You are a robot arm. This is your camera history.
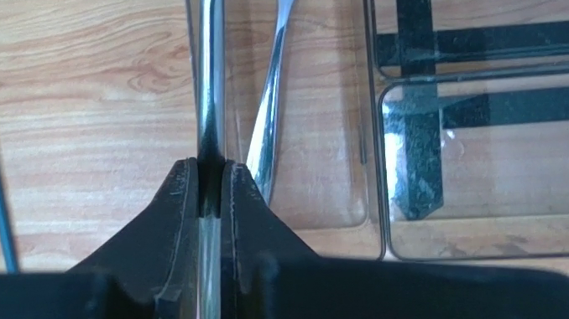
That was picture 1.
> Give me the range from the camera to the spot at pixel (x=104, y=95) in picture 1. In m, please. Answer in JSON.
{"result_m": 0.301}
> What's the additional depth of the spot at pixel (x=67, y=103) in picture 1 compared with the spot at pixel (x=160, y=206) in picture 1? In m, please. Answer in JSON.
{"result_m": 0.191}
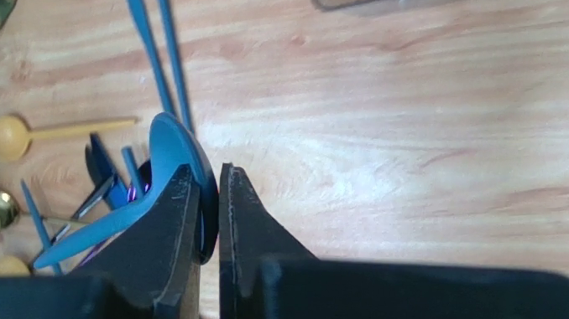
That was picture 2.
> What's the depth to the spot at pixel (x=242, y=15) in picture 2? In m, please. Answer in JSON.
{"result_m": 0.359}
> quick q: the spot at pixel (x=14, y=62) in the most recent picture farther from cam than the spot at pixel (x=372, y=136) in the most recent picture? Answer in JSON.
{"result": true}
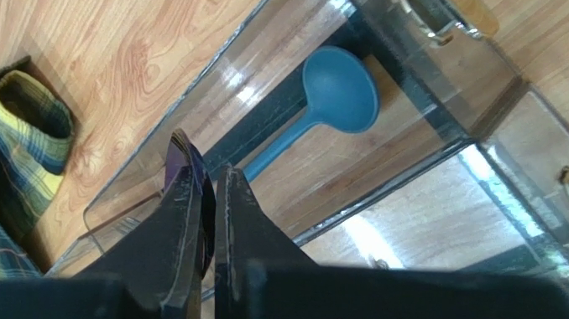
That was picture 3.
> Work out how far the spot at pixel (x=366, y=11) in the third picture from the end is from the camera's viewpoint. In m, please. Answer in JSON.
{"result_m": 0.291}
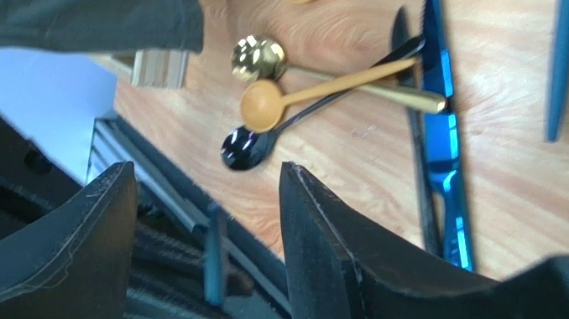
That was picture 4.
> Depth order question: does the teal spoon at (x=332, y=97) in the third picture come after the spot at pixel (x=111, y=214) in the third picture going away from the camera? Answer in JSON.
{"result": false}
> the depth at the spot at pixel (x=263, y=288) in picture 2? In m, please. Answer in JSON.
{"result_m": 0.036}
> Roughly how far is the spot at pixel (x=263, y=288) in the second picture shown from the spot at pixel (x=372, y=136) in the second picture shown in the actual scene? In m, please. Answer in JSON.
{"result_m": 0.301}
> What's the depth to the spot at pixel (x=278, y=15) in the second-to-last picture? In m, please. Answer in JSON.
{"result_m": 0.261}
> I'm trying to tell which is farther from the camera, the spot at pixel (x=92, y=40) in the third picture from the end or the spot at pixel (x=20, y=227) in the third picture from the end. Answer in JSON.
{"result": "spot at pixel (x=20, y=227) in the third picture from the end"}
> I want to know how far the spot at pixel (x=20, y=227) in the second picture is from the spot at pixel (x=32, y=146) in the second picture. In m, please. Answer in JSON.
{"result_m": 0.084}
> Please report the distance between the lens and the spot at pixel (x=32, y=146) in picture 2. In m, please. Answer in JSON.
{"result_m": 0.472}
